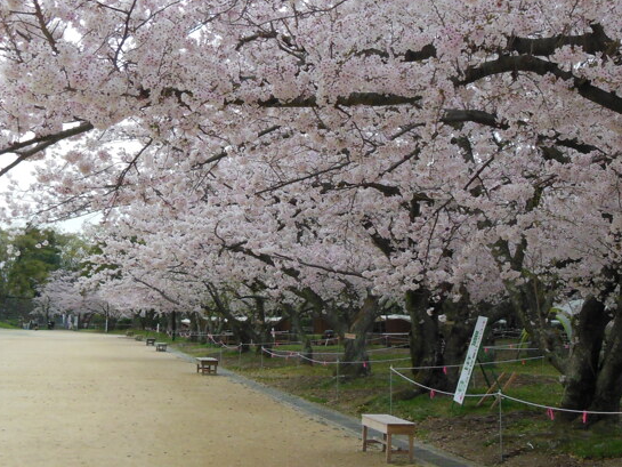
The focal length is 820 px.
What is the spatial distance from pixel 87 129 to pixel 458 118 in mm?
2822

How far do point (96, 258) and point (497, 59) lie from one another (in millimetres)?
22870

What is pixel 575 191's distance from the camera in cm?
961

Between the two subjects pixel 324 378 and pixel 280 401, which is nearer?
pixel 280 401

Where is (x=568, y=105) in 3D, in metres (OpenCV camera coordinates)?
(1.89, -0.94, 5.89)

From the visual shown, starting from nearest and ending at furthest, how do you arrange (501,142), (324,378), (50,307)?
(501,142) → (324,378) → (50,307)

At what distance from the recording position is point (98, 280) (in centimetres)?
3304

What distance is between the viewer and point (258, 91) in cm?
589

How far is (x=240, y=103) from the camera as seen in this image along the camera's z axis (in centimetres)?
597

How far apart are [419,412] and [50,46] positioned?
31.1 feet

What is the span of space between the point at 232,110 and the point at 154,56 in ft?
2.37

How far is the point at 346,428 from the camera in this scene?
12.5m

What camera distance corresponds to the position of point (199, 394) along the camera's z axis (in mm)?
17734

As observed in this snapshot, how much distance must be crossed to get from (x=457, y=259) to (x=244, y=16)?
6768 millimetres

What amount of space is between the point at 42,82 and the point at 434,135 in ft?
9.51

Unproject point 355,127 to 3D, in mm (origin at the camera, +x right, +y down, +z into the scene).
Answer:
(365, -867, 6650)

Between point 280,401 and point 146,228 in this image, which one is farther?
point 146,228

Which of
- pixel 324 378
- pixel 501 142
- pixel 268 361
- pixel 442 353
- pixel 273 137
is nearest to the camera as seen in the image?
pixel 273 137

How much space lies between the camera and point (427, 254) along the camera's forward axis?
12.6 m

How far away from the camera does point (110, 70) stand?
5.57 meters

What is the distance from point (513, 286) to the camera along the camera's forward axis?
1059cm

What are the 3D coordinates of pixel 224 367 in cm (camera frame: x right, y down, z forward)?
(-275, 425, 2665)
